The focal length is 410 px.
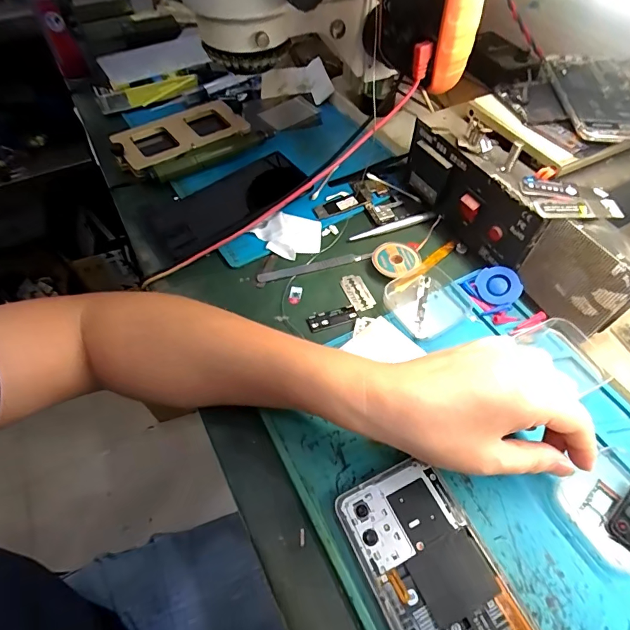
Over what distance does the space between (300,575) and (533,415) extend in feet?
0.555

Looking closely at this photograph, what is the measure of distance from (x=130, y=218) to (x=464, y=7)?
355 millimetres

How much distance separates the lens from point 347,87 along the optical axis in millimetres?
528

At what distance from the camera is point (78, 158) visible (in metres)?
0.890

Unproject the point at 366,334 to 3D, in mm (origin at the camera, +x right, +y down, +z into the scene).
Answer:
(44, 17, 349)

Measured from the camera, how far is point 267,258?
40.7 cm

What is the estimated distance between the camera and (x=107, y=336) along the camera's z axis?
0.285m

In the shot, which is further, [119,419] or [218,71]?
[119,419]

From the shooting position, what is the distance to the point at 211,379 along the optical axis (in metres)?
0.272

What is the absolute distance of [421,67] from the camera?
31.0 centimetres

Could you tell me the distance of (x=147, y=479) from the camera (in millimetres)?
1017

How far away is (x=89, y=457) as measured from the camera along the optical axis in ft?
3.493

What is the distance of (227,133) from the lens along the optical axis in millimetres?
497

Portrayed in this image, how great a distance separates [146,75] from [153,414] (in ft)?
2.659

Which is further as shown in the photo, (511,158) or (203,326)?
(511,158)

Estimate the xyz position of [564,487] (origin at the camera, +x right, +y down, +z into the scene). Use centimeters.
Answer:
(17.0, 11.8, 27.8)

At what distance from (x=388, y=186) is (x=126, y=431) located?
3.156ft

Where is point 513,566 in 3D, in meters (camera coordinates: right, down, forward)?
(0.122, 0.156, 0.252)

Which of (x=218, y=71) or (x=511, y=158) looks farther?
(x=218, y=71)

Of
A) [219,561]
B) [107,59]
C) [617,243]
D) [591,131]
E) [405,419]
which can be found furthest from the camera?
[107,59]

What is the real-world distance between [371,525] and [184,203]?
0.359 m

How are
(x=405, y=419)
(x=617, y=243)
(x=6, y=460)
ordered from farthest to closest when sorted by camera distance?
(x=6, y=460) → (x=617, y=243) → (x=405, y=419)

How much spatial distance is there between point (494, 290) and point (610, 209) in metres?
0.103
